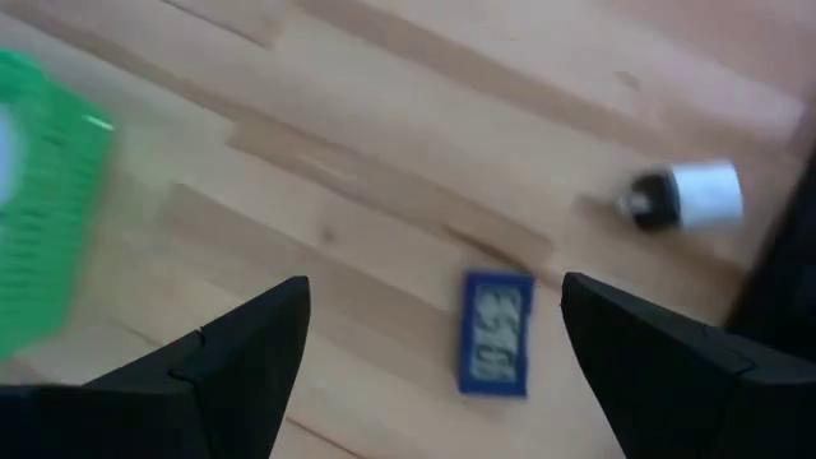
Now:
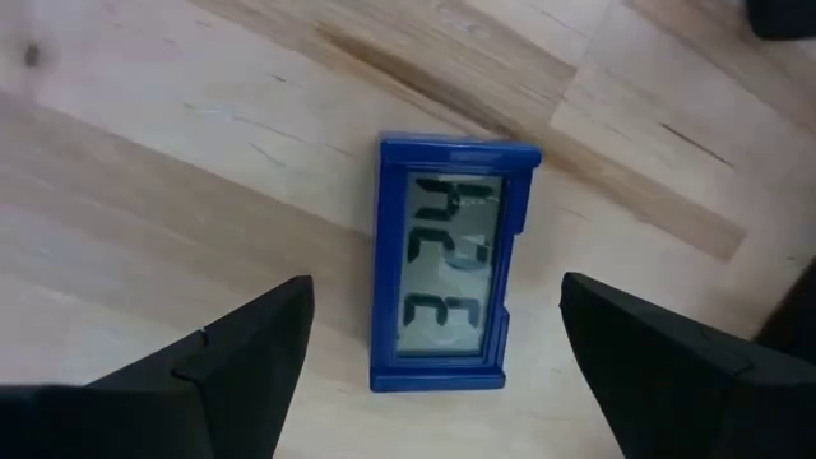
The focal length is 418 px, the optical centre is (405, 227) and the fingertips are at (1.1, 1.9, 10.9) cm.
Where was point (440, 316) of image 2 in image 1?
[493, 353]
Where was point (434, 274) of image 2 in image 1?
[488, 333]
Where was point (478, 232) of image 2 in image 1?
[510, 315]
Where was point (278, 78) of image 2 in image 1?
[422, 245]
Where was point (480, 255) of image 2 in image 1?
[512, 328]
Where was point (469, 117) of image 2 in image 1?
[504, 261]
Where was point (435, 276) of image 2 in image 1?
[489, 333]
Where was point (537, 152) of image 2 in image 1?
[533, 277]
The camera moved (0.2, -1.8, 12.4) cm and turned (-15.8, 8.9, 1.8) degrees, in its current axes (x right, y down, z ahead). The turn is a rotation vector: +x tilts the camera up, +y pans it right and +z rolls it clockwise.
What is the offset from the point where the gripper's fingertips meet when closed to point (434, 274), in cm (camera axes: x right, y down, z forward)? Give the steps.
Match in image 1: (488, 333)
Lens distortion: small
Corrected for the turn = (488, 333) rotated by (15.8, -8.9, -1.8) degrees = (422, 213)
Shift in y = 213 − 274 = -61 px
Pixels from centre = 213 − 227 = -14 px
Depth = (focal length × move down − pixels from centre × move ahead) / shift = (418 × (-1.8) − (-14) × 12.4) / (-61) = (-752.4 − (-173.6)) / (-61) = -578.8 / (-61) = 9.5 cm
Right of the camera = (x − centre x) × depth / focal length = (434 − 405) × 9.5 / 418 = 0.7 cm
Down from the camera = (y − centre y) × depth / focal length = (274 − 227) × 9.5 / 418 = 1.1 cm
From the fingertips = (right, down, depth) − fingertips = (0.7, 1.1, 9.5) − (1.1, 1.9, 10.9) = (-0.4, -0.8, -1.4) cm
Would the fingertips close on that exact spot? maybe
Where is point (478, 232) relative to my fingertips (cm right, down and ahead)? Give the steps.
Match in image 1: (510, 315)
Lens distortion: small, but the parallax is too slight for a reliable depth
Depth ≈ 9.8 cm
Right of the camera = (x − centre x) × depth / focal length = (478 − 405) × 9.8 / 418 = 1.7 cm
Down from the camera = (y − centre y) × depth / focal length = (232 − 227) × 9.8 / 418 = 0.1 cm
From the fingertips = (right, down, depth) − fingertips = (1.7, 0.1, 9.8) − (1.1, 1.9, 10.9) = (0.6, -1.8, -1.1) cm
Would the fingertips close on that exact spot? no
